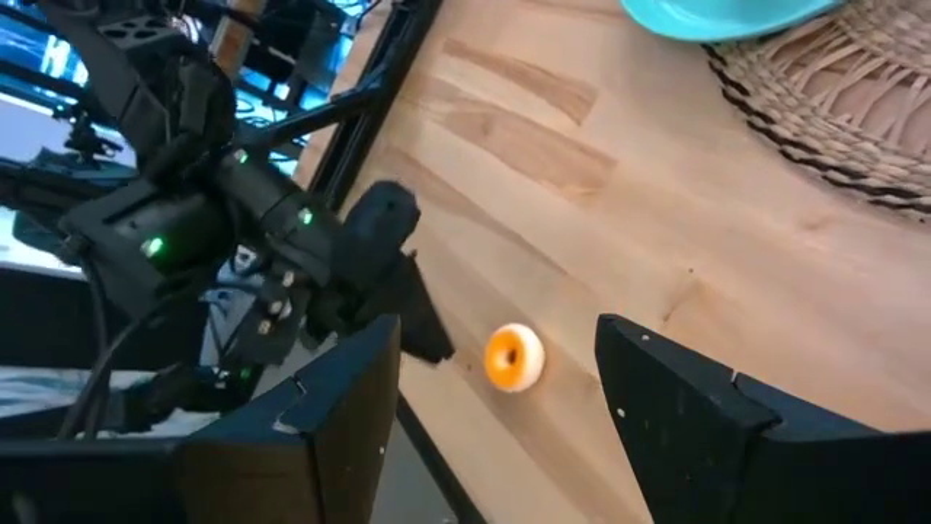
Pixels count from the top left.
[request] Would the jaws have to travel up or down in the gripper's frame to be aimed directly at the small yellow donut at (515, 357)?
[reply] Down.
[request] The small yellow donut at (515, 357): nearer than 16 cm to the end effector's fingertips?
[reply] No.
